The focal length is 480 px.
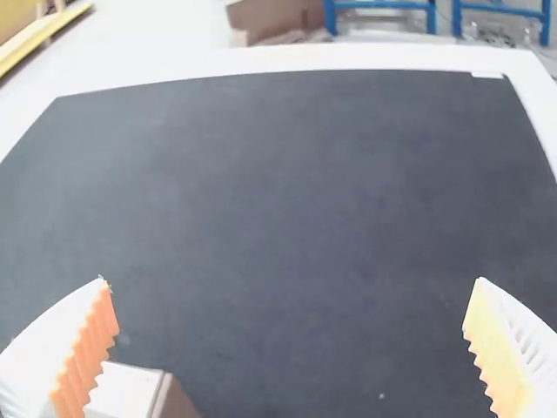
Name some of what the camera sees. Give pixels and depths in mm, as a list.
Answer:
- box (131, 396): 325 mm

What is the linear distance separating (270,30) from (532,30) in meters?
2.00

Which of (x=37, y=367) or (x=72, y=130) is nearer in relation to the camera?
(x=37, y=367)

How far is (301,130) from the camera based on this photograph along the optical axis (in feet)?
2.40

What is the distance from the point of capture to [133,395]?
1.069 feet

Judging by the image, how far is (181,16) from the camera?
3685 mm

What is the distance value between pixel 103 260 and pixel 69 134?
0.40 m

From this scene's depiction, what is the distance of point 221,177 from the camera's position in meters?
0.67

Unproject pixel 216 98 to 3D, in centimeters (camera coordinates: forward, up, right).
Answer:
(85.1, 22.1, -12.6)

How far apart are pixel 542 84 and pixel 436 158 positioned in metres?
0.38

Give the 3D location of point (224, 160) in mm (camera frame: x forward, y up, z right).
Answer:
(696, 86, -88)

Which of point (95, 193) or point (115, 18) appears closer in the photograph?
point (95, 193)

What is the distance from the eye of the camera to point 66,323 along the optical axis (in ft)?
0.36

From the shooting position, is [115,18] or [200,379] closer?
[200,379]

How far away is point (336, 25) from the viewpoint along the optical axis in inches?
115.85

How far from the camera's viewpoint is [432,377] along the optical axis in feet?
1.32

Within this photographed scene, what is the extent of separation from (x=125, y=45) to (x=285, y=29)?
1.36 metres

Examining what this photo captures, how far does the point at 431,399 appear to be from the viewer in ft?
1.27
